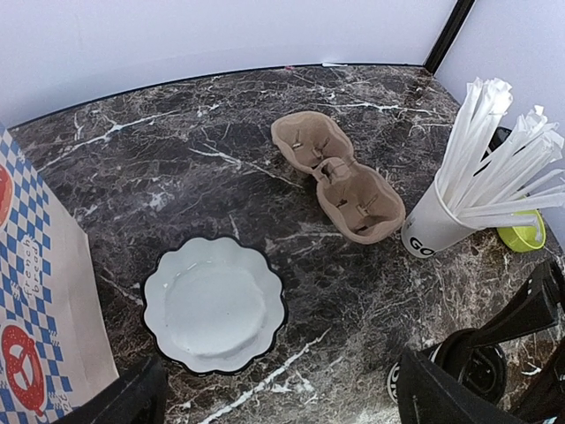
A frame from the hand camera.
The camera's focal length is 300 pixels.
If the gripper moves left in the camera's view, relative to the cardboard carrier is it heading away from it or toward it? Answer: Away from it
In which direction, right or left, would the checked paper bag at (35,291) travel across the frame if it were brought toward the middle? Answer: Right
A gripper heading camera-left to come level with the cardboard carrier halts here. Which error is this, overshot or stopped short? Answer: Overshot
